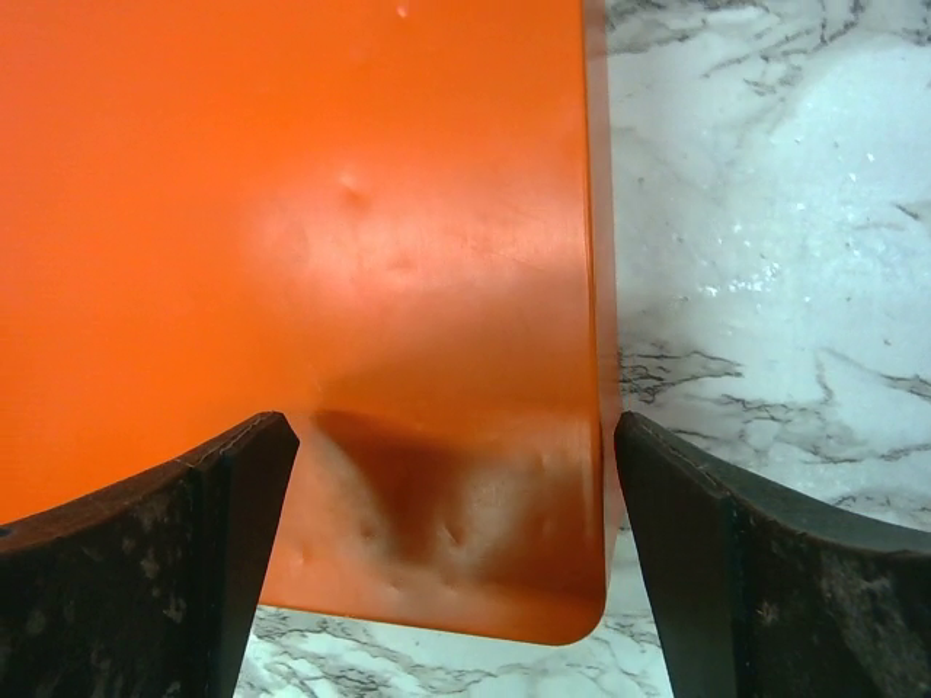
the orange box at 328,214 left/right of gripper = Left
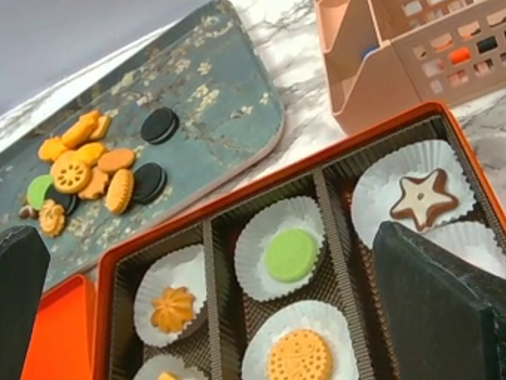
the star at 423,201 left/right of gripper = Right
